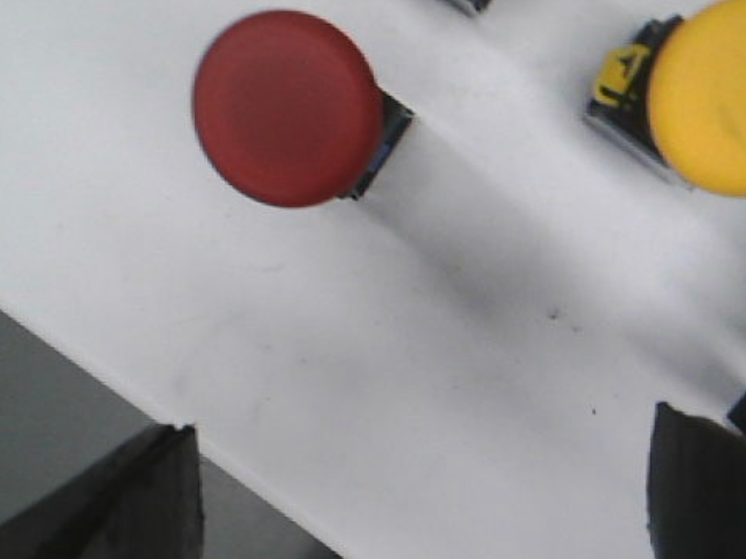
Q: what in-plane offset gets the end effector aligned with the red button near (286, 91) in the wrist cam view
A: Translate 1.0 inches left and 2.2 inches up.
